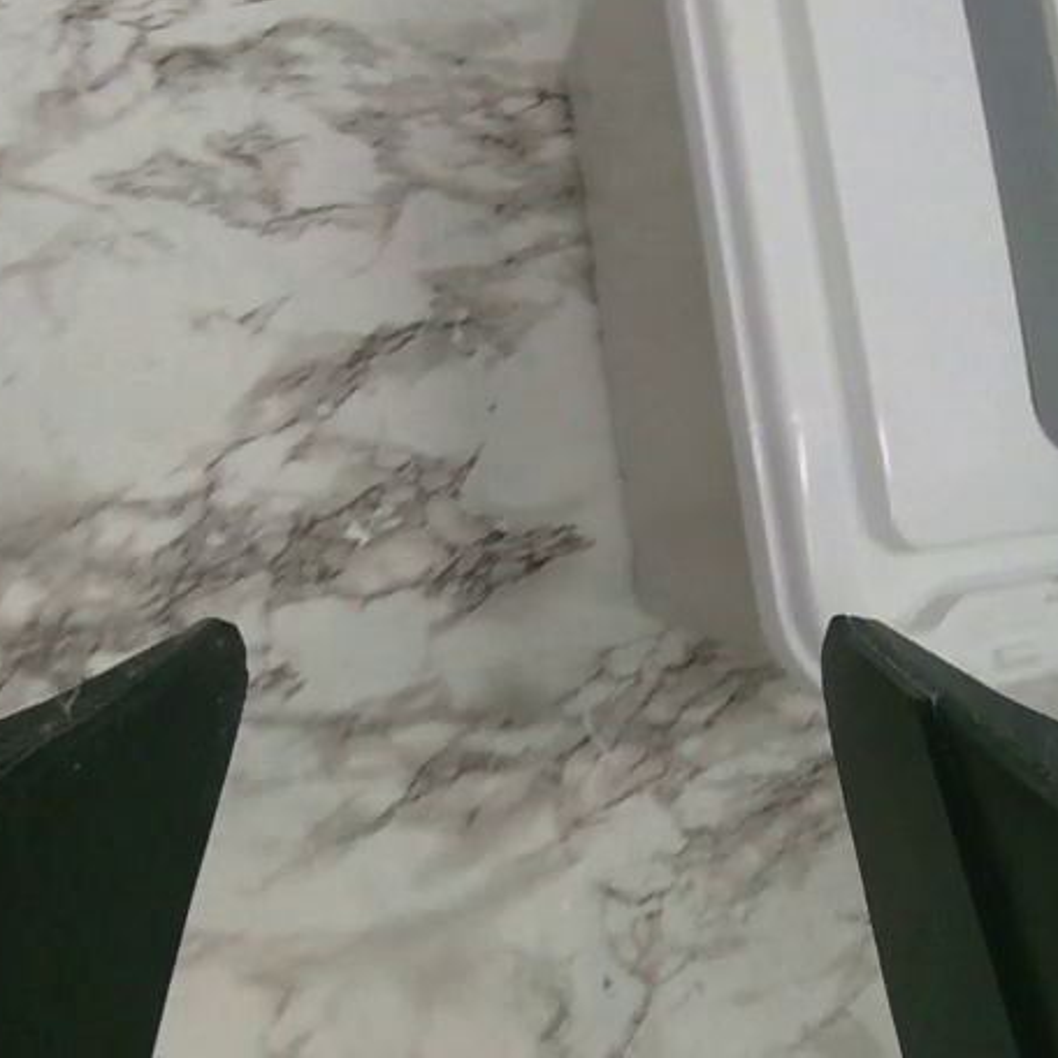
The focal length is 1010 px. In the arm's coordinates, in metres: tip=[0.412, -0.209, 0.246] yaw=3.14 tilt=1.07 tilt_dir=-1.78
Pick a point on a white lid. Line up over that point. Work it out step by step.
White lid: pixel (1045, 558)
Where the gripper would land: (334, 663)
Offset right in the image ≈ 0.177 m
Offset up in the image ≈ 0.027 m
Image right, in the arm's axes = (cos(yaw), sin(yaw)) = (cos(3.14), sin(3.14)) = (-1.000, 0.002)
Image up, in the arm's axes = (-sin(yaw), cos(yaw)) = (-0.002, -1.000)
Move = offset right × image right + offset up × image up = 0.177 × (-1.000, 0.002) + 0.027 × (-0.002, -1.000) = (-0.177, -0.027) m
Target = tip + move = (0.412, -0.209) + (-0.177, -0.027) = (0.235, -0.236) m
Length of the move = √((-0.177)² + (-0.027)²) = 0.179 m
Lined up before the move (within 0.02 m)? 0.179 ≥ 0.02, so no
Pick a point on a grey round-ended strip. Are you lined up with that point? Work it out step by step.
Grey round-ended strip: pixel (1038, 233)
Where the gripper would land: (334, 663)
Offset right in the image ≈ 0.179 m
Offset up in the image ≈ 0.123 m
Image right, in the arm's axes = (cos(yaw), sin(yaw)) = (cos(3.14), sin(3.14)) = (-1.000, 0.002)
Image up, in the arm's axes = (-sin(yaw), cos(yaw)) = (-0.002, -1.000)
Move = offset right × image right + offset up × image up = 0.179 × (-1.000, 0.002) + 0.123 × (-0.002, -1.000) = (-0.179, -0.123) m
Target = tip + move = (0.412, -0.209) + (-0.179, -0.123) = (0.233, -0.332) m
Length of the move = √((-0.179)² + (-0.123)²) = 0.217 m
Lined up (within 0.02 m)? 0.217 ≥ 0.02, so no
